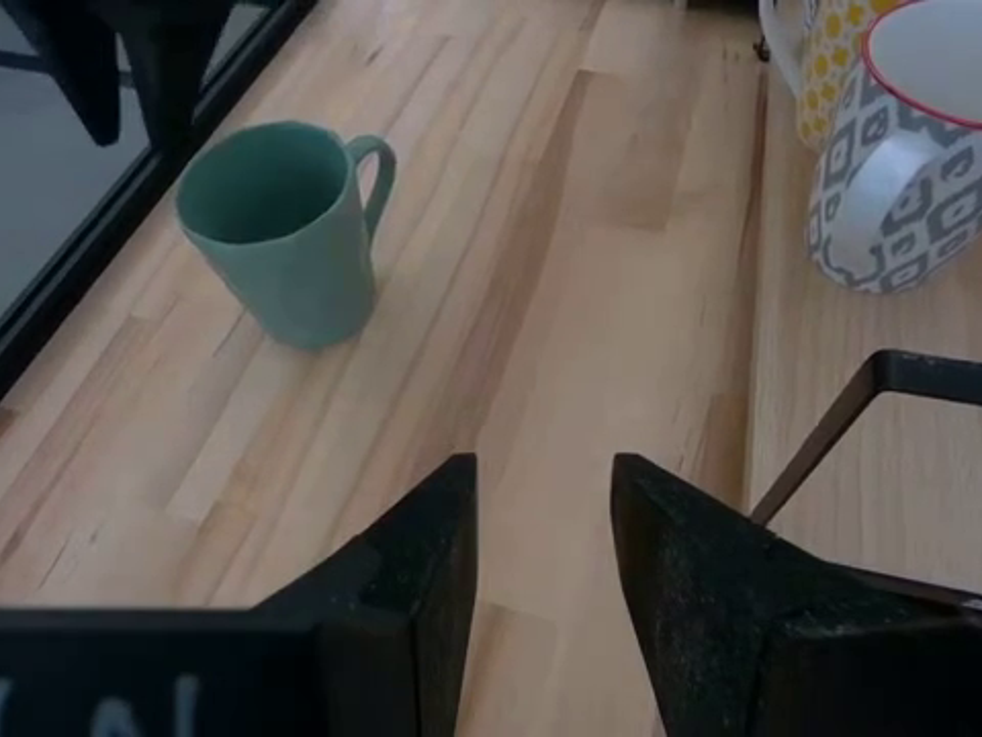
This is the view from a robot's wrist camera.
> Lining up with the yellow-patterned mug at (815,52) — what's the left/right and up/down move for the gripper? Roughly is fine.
Lining the jaws up with the yellow-patterned mug at (815,52) requires a translation of 0.16 m to the right and 0.10 m up.
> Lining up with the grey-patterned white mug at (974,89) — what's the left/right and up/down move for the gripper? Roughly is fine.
Lining the jaws up with the grey-patterned white mug at (974,89) requires a translation of 0.17 m to the right and 0.07 m up.
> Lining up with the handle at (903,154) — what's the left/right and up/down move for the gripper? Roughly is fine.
Lining the jaws up with the handle at (903,154) requires a translation of 0.14 m to the right and 0.05 m up.
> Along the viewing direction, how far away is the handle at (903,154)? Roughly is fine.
The distance between the lens and the handle at (903,154) is 0.24 m.
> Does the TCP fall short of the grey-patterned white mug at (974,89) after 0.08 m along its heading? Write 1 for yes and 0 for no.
1
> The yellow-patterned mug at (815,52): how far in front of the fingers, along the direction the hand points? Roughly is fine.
Measured along the approach axis, the fingertips are short of the yellow-patterned mug at (815,52) by 0.29 m.
